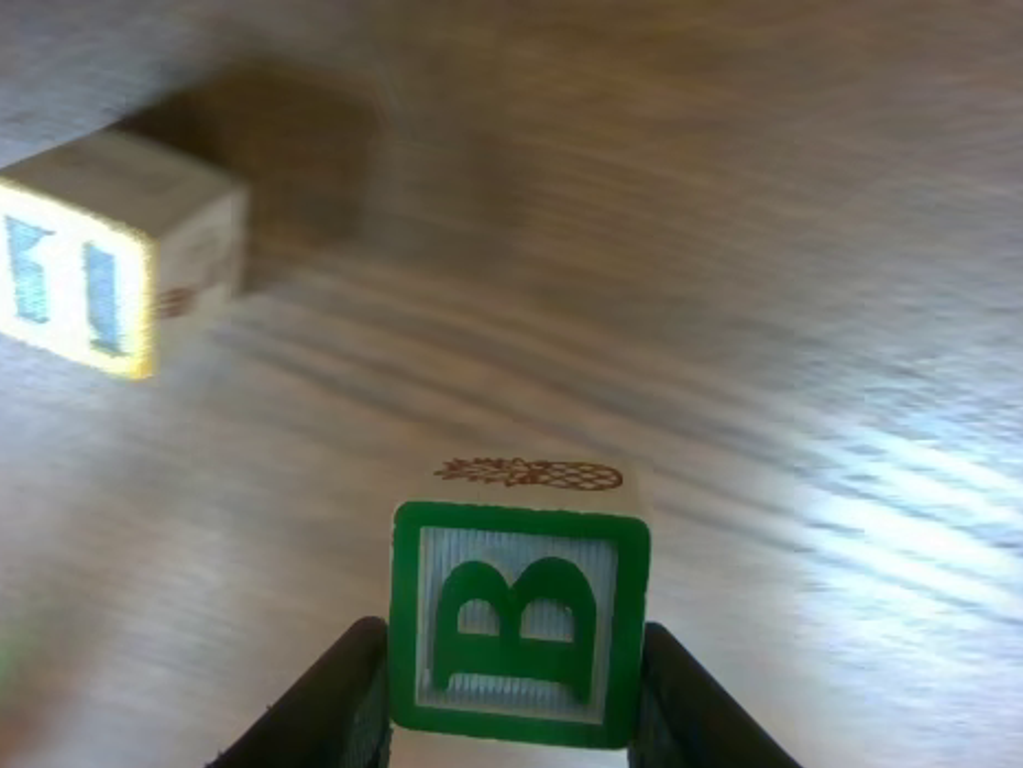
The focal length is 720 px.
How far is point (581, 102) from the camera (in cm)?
11.6
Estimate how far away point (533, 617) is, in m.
0.078
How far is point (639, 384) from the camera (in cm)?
14.4
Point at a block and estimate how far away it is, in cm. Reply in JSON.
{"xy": [520, 560], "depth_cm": 7.8}
